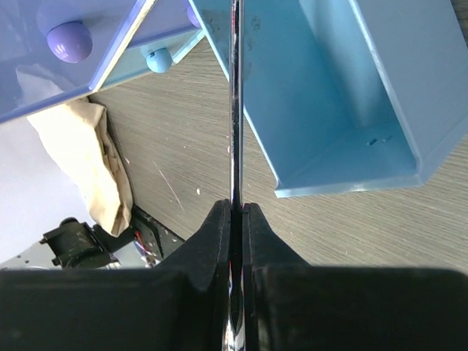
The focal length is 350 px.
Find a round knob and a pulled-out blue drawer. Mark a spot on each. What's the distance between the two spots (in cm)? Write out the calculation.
Round knob: pixel (69, 39), depth ≈ 15.7 cm
Pulled-out blue drawer: pixel (363, 89), depth ≈ 19.4 cm
Difference across the image ≈ 14.6 cm
Depth difference = 19.4 - 15.7 = 3.7 cm
Distance = sqrt(difference across the image^2 + depth difference^2) = sqrt(14.6^2 + 3.7^2) = 15.1 cm
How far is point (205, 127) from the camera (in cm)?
33.7
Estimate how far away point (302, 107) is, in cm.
18.6
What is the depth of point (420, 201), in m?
0.203
